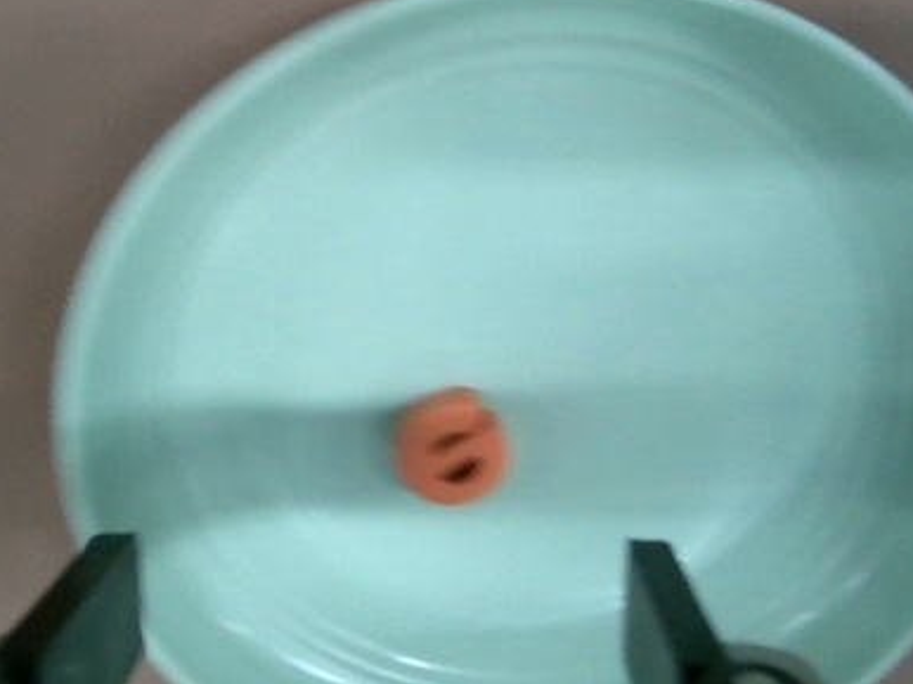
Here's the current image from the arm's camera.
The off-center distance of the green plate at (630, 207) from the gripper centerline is 4.9 cm right.
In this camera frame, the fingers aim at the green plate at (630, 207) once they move up.
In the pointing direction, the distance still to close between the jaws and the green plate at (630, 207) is 3.6 cm.
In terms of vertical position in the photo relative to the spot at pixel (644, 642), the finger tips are further up.
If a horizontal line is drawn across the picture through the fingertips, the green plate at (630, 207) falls above it.
